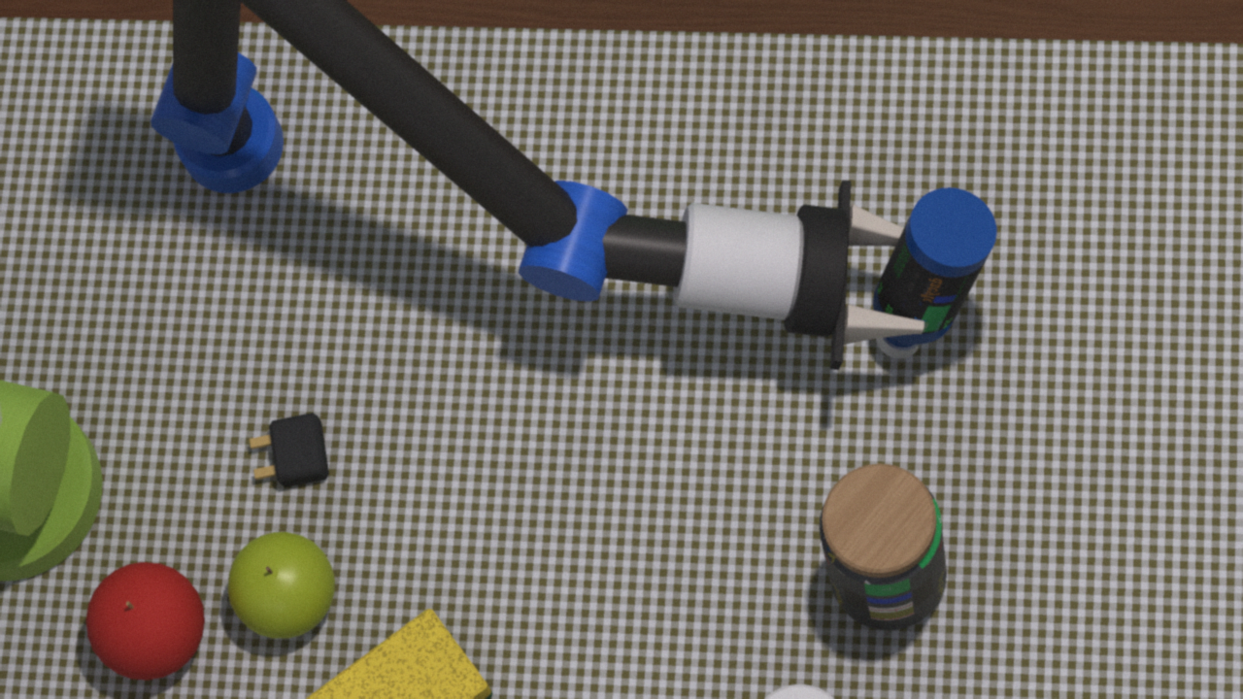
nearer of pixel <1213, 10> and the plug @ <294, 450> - The plug @ <294, 450>.
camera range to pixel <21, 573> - 2.30 meters.
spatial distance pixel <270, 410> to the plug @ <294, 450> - 0.05 meters.
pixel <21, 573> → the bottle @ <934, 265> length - 0.65 meters.
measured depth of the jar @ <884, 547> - 2.11 meters.
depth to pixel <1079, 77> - 2.35 meters.
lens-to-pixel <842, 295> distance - 2.17 meters.
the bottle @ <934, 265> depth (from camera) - 2.14 meters.
